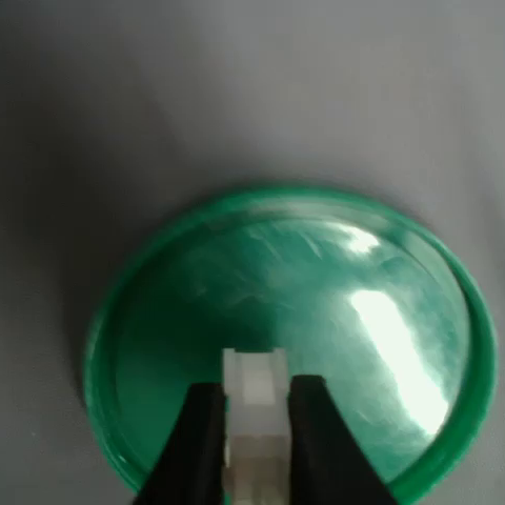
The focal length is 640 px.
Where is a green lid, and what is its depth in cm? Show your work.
Location: (415, 462)
Edge pixels: (92, 332), (494, 352)
Span in pixels = √((494 − 92)² + (352 − 332)²) = 402 px
Actual span ≈ 8.8 cm
Distance = focal length × actual span ÷ span in pixels = 640 × 8.8 ÷ 402 = 14.0 cm
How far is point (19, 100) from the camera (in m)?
0.123
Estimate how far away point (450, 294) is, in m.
0.137
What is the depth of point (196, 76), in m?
0.122
